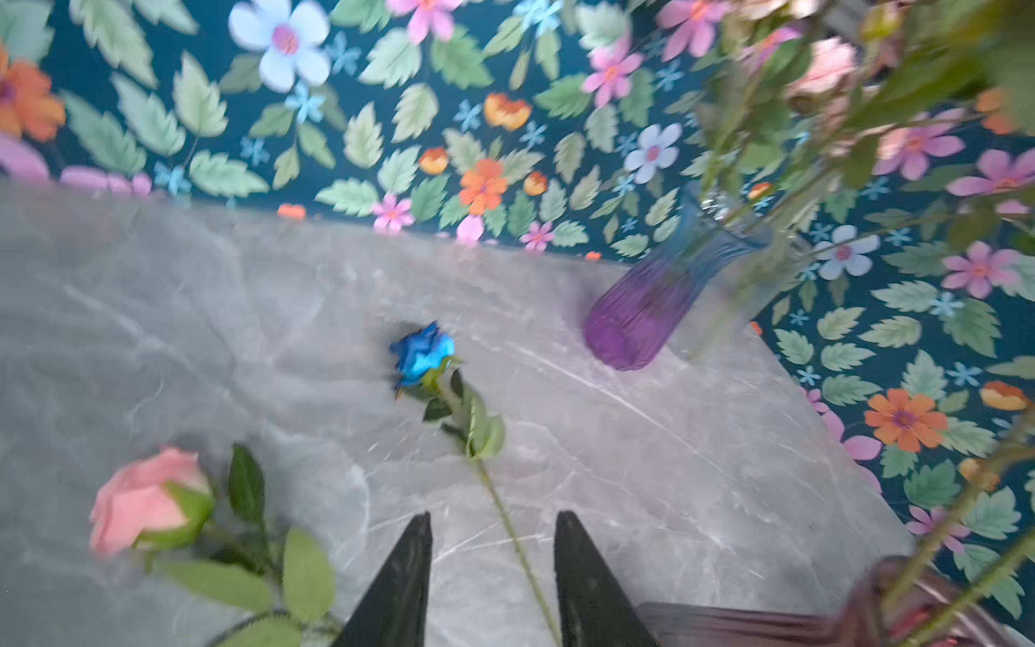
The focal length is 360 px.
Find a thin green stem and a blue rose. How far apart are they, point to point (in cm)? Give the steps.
Thin green stem: pixel (483, 473), depth ≈ 34.8 cm
Blue rose: pixel (422, 349), depth ≈ 34.2 cm
Difference across the image ≈ 12.6 cm
Depth difference = 34.8 − 34.2 = 0.6 cm
Straight-line distance = √(difference across the image² + depth difference²) = √(12.6² + 0.6²) = 12.6 cm
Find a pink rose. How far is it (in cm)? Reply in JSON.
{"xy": [156, 497], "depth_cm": 22.4}
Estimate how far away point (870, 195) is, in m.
0.601
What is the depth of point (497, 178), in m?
0.532
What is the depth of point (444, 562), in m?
0.294
